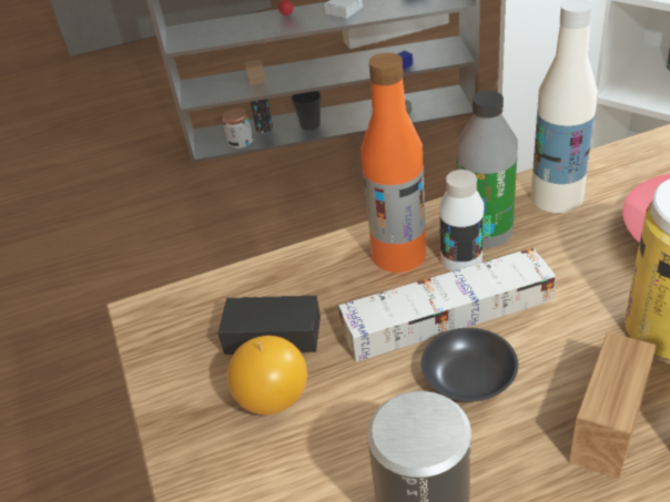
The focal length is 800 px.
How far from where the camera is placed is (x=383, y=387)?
73.1cm

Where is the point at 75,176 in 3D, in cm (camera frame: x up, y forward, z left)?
(21.5, 237.2, 75.3)

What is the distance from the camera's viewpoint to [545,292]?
777mm

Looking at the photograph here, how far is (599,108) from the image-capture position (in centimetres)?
194.3

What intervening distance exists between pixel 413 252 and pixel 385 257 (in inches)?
1.18

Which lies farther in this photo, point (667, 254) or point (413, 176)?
point (413, 176)

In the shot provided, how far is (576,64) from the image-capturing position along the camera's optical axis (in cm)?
78.8

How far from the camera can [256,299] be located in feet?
2.597

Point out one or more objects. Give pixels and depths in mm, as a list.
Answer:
- can [420,469]: 534 mm
- bottle [490,164]: 789 mm

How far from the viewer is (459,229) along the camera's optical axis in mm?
798

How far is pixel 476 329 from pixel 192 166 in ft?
5.661

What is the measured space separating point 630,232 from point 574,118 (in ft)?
0.444

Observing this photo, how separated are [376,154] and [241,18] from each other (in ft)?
5.361

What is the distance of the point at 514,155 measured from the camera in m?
0.797

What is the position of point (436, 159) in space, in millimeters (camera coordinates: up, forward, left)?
(260, 2253, -288)

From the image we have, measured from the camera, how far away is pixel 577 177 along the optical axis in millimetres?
864
